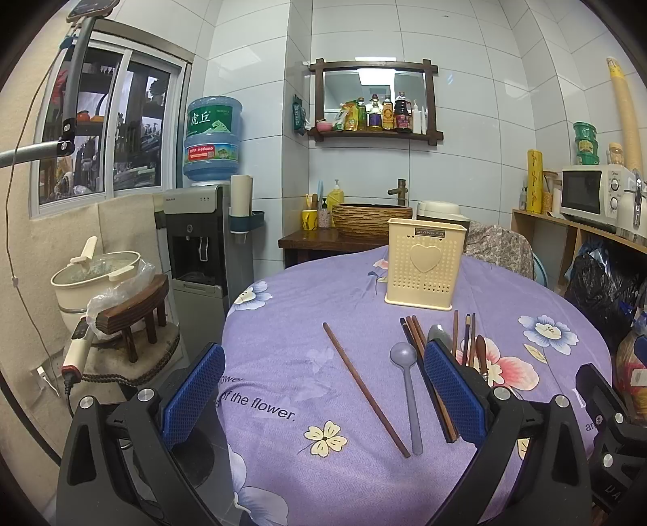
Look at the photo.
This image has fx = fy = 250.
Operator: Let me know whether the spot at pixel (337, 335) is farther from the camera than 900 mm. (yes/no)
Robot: No
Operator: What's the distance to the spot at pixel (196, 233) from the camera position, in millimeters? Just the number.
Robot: 914
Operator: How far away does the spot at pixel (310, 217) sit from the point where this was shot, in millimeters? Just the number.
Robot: 1297
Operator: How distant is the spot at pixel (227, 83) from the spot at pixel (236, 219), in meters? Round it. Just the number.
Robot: 0.79
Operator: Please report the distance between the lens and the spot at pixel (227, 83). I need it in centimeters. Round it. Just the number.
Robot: 95
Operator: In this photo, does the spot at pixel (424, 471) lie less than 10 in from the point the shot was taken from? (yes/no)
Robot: Yes
